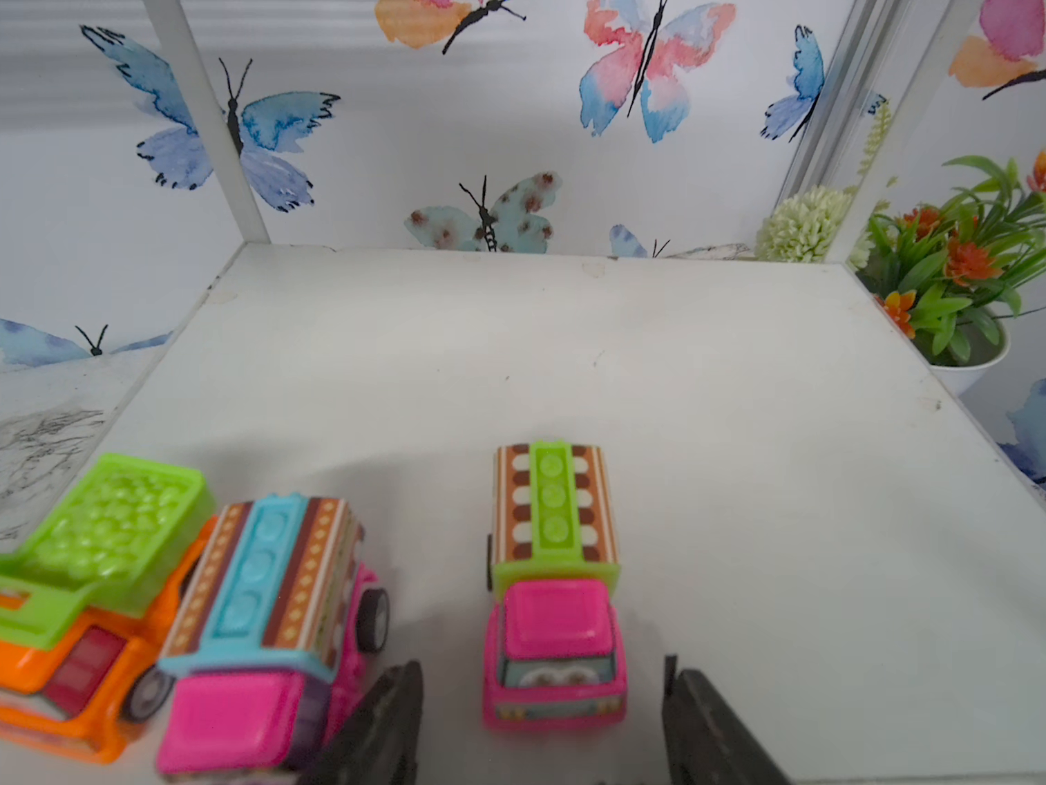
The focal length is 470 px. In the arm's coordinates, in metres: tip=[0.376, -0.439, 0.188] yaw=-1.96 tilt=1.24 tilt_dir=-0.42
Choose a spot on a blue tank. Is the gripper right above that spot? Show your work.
Blue tank: at (271, 631)
Going straight down, the gripper lands at: (539, 685)
Error right in the picture ≈ -0.046 m
Error up in the picture ≈ 0.001 m
Picture right, in the arm's axes = (cos(yaw), sin(yaw)) = (cos(-1.96), sin(-1.96)) = (-0.379, -0.925)
Picture up, in the arm's axes = (-sin(yaw), cos(yaw)) = (0.925, -0.379)
Move = error right × picture right + error up × picture up = -0.046 × (-0.379, -0.925) + 0.001 × (0.925, -0.379) = (0.018, 0.042) m
Target = tip + move = (0.376, -0.439) + (0.018, 0.042) = (0.394, -0.397) m
Distance to move = √(0.018² + 0.042²) = 0.046 m
Lined up (within 0.02 m)? 0.046 ≥ 0.02, so no
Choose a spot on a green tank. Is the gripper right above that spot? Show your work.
Green tank: at (555, 501)
Going straight down, the gripper lands at: (539, 685)
Error right in the picture ≈ 0.001 m
Error up in the picture ≈ 0.025 m
Picture right, in the arm's axes = (cos(yaw), sin(yaw)) = (cos(-1.96), sin(-1.96)) = (-0.379, -0.925)
Picture up, in the arm's axes = (-sin(yaw), cos(yaw)) = (0.925, -0.379)
Move = error right × picture right + error up × picture up = 0.001 × (-0.379, -0.925) + 0.025 × (0.925, -0.379) = (0.023, -0.010) m
Target = tip + move = (0.376, -0.439) + (0.023, -0.010) = (0.399, -0.449) m
Distance to move = √(0.023² + (-0.010)²) = 0.025 m
Lined up (within 0.02 m)? 0.025 ≥ 0.02, so no
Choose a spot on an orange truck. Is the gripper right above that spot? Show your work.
Orange truck: at (69, 609)
Going straight down, the gripper lands at: (539, 685)
Error right in the picture ≈ -0.083 m
Error up in the picture ≈ 0.004 m
Picture right, in the arm's axes = (cos(yaw), sin(yaw)) = (cos(-1.96), sin(-1.96)) = (-0.379, -0.925)
Picture up, in the arm's axes = (-sin(yaw), cos(yaw)) = (0.925, -0.379)
Move = error right × picture right + error up × picture up = -0.083 × (-0.379, -0.925) + 0.004 × (0.925, -0.379) = (0.035, 0.075) m
Target = tip + move = (0.376, -0.439) + (0.035, 0.075) = (0.411, -0.364) m
Distance to move = √(0.035² + 0.075²) = 0.083 m
Lined up (within 0.02 m)? 0.083 ≥ 0.02, so no
